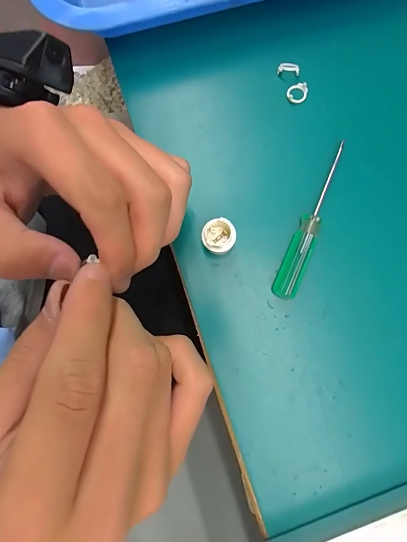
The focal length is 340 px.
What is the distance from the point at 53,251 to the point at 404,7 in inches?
11.96

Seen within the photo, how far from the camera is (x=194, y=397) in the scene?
0.15m

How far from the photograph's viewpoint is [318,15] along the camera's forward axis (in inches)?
9.39

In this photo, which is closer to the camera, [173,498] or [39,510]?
[39,510]

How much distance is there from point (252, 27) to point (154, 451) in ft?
0.95

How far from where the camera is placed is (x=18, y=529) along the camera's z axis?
10.4 cm

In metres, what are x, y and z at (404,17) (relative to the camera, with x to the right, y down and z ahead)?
(0.155, -0.197, 0.230)

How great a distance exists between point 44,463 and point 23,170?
0.11 metres

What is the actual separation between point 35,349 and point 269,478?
0.518ft

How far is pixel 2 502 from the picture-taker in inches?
4.18

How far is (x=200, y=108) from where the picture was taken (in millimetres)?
290

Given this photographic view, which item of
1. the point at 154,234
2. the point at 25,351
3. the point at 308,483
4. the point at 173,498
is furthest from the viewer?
the point at 173,498

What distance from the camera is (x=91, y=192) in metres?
0.13

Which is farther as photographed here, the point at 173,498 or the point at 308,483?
the point at 173,498

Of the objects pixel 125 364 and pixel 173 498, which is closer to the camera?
pixel 125 364

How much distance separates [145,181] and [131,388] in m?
0.08

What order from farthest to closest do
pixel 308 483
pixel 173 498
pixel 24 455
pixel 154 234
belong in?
pixel 173 498 > pixel 308 483 > pixel 154 234 > pixel 24 455

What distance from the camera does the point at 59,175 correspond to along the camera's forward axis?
131mm

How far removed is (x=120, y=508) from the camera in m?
0.12

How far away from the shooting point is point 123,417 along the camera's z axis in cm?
11.9

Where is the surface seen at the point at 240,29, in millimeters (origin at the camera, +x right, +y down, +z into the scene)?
(29, -194, 246)

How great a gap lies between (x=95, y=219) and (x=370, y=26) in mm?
264

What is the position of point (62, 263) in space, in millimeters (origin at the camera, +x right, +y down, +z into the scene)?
(-59, -5, 147)
